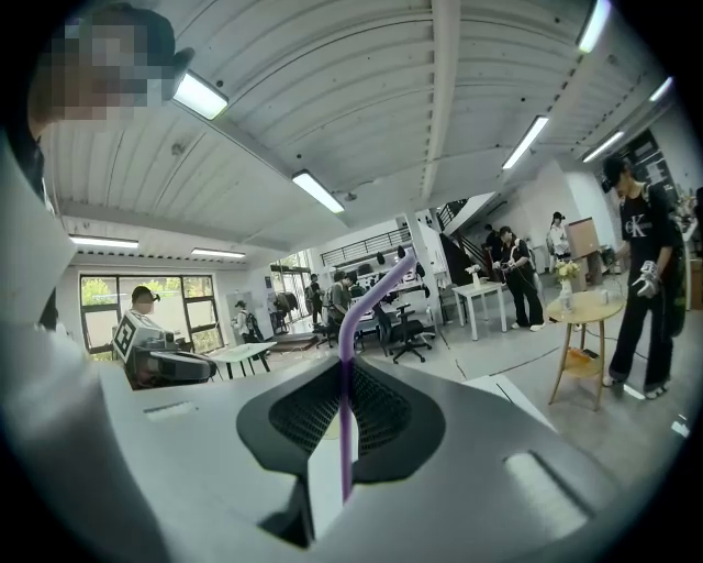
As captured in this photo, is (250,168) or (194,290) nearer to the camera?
(250,168)

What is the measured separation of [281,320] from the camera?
483.7 cm

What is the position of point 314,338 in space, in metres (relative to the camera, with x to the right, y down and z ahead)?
(-0.950, 1.668, 4.399)

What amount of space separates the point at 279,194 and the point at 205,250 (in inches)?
73.81

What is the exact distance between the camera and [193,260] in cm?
356.2

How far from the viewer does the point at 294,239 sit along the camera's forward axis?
4274 millimetres

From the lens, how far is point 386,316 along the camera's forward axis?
2.470m

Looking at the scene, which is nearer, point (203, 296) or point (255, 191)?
point (255, 191)

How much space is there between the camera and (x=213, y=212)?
2099 millimetres

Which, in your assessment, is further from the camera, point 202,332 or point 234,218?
point 202,332

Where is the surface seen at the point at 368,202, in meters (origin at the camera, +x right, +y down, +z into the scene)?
(0.404, -1.562, 3.297)

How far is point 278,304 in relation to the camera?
187.28 inches

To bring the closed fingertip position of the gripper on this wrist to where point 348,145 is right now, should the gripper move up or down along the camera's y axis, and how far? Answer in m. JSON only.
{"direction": "up", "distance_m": 1.635}

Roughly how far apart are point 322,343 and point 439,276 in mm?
4127

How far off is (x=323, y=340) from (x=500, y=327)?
12.788 feet

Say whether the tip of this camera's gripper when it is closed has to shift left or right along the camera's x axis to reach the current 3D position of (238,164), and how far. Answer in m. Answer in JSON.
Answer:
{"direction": "left", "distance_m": 1.235}

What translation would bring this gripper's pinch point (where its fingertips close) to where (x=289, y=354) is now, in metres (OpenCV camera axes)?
(-1.434, 1.805, 3.587)

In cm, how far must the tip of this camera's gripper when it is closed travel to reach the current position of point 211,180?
249.8

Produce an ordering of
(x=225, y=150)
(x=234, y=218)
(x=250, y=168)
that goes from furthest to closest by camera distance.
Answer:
(x=234, y=218), (x=250, y=168), (x=225, y=150)

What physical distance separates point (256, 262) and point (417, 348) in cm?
488.4

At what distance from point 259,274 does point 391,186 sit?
455.6cm

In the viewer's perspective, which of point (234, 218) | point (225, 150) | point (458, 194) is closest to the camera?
point (225, 150)

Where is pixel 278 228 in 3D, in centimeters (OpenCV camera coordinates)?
(-153.8, -107.7, 339.4)

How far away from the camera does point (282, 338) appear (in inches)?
182.51

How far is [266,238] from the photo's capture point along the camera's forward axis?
12.137 feet

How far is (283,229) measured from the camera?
3.519m

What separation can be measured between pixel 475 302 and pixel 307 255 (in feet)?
16.575
